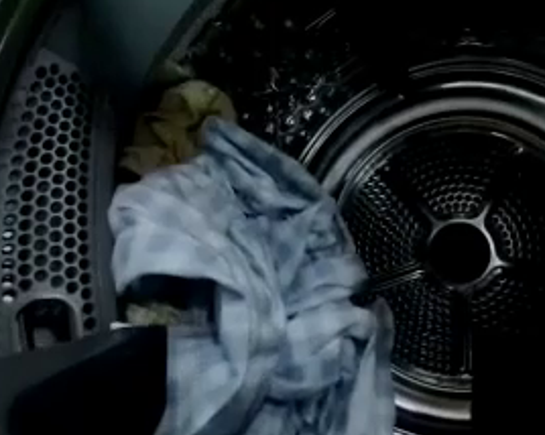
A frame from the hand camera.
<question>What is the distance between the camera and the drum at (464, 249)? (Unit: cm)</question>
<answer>I'd say 39.5 centimetres.</answer>
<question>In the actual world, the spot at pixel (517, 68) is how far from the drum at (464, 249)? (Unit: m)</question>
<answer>About 0.274 metres, straight-line.</answer>
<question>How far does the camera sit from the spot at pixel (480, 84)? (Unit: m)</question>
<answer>0.354 metres.</answer>
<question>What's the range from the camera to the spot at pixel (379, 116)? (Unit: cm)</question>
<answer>Estimated at 43.0 centimetres.</answer>
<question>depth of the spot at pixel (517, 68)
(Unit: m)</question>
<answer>Around 0.317 metres.</answer>
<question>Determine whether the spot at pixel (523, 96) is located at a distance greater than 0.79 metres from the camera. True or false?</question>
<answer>false</answer>
